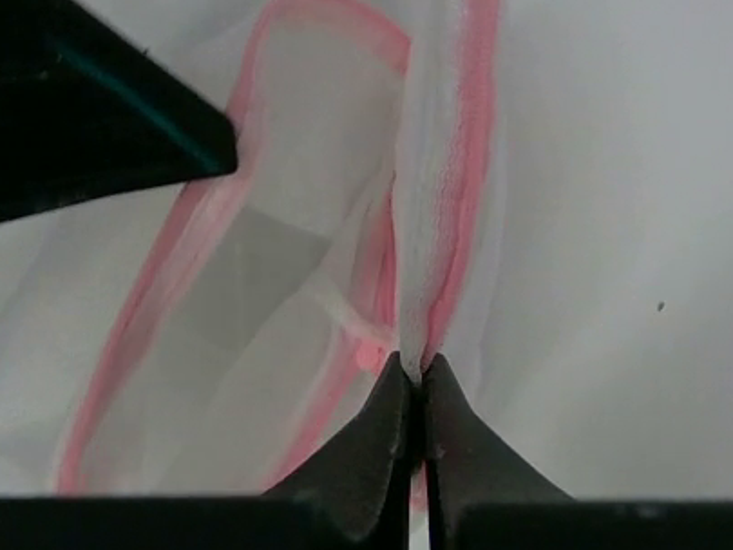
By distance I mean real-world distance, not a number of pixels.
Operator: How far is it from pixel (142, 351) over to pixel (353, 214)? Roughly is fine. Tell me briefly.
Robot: Just about 93 millimeters.
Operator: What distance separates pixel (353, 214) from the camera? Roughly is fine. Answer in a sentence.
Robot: I'd say 266 millimeters.
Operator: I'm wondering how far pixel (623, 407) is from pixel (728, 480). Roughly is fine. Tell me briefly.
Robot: ~47 millimeters
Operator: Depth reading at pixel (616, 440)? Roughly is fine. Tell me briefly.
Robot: Close to 255 millimeters.
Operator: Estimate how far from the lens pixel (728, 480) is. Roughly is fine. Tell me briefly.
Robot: About 250 millimeters.
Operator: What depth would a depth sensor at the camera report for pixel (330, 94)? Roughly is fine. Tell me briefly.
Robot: Around 274 millimeters.
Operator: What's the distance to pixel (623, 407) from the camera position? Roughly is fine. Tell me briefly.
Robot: 256 millimeters.
